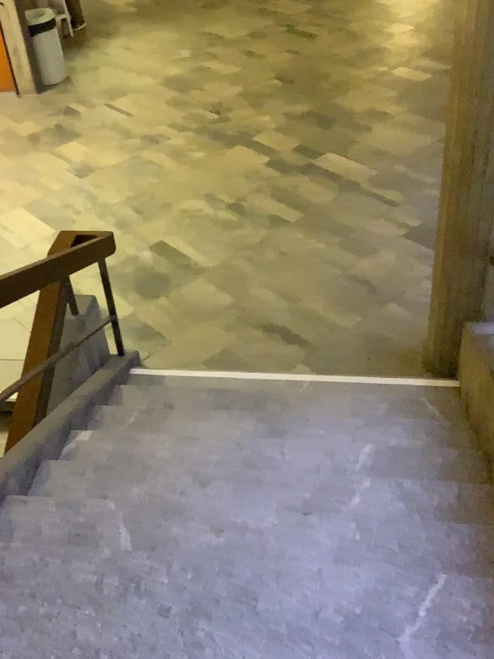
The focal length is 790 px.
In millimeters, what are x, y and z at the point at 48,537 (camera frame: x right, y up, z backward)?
(-712, -746, -2851)

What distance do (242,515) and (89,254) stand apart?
150 cm

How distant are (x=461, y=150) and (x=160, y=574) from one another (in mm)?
2441

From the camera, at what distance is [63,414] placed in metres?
3.90

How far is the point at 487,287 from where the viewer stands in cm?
413

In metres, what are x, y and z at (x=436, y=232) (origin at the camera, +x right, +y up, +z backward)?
(1.00, 0.52, -4.20)

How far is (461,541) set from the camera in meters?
2.83

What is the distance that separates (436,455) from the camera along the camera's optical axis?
141 inches

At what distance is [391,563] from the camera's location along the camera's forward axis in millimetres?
2680

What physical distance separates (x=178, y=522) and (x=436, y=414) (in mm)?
1667

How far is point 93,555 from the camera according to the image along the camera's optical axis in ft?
8.97

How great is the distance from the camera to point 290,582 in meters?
2.58

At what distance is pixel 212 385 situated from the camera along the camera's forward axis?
177 inches

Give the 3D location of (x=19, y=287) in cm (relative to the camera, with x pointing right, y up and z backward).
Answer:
(-91, 17, -314)

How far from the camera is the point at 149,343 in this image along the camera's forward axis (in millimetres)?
4862
